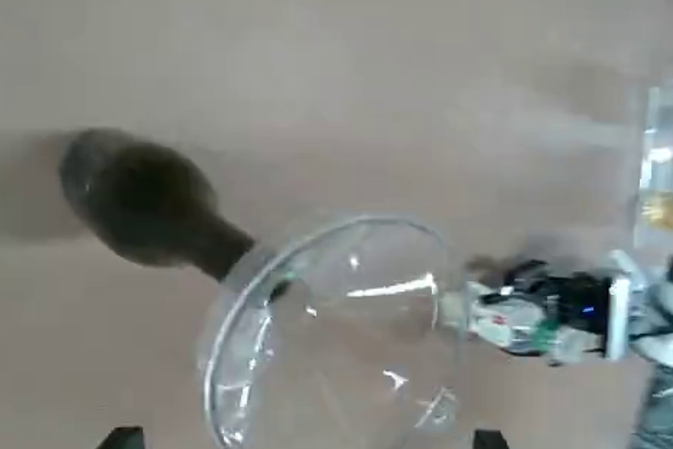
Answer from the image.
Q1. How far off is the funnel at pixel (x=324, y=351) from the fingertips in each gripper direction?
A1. 0 mm right, 7 mm up, 60 mm forward

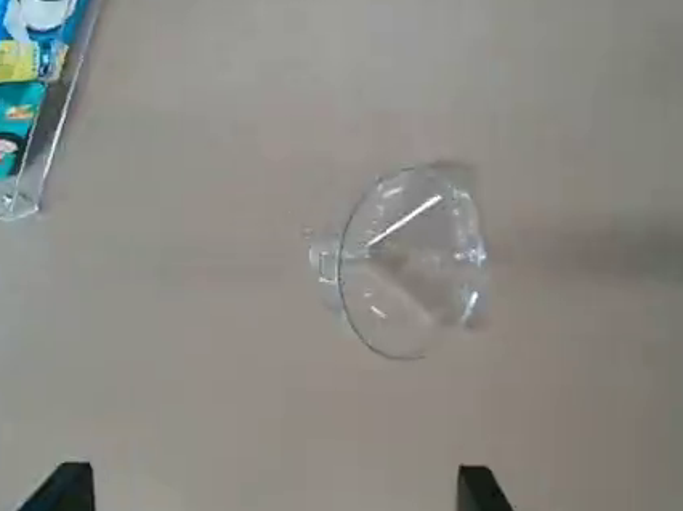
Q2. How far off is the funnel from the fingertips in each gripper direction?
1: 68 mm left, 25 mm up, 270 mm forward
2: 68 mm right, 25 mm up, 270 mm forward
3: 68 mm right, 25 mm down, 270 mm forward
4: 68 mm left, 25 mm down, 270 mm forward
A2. 2

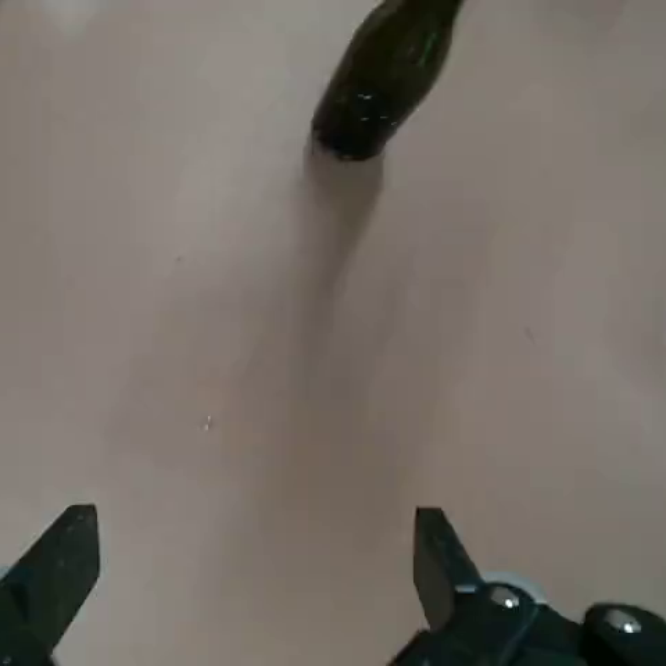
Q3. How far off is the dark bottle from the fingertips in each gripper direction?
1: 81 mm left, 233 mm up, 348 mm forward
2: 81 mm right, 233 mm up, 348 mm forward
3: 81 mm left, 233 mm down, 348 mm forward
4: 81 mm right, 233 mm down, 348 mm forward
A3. 2

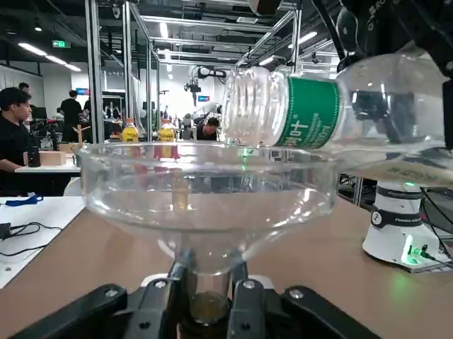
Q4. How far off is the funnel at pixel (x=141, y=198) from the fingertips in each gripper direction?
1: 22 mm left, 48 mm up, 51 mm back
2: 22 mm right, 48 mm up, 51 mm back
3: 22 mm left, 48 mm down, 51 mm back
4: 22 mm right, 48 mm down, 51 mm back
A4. 1

